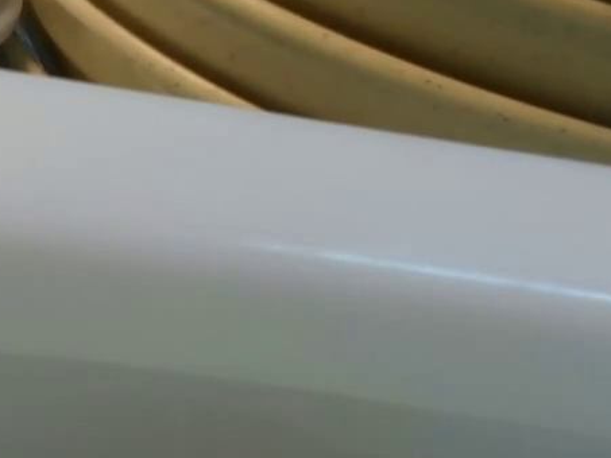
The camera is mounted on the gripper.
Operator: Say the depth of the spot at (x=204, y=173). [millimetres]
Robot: 140 millimetres.
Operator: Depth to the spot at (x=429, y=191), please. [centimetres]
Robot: 14.8 centimetres.
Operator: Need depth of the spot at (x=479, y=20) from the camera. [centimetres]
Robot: 19.6 centimetres.
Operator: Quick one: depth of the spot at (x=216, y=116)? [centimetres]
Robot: 15.1 centimetres.
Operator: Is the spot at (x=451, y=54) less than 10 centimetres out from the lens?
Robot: No.
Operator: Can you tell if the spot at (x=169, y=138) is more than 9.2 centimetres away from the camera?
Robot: Yes.
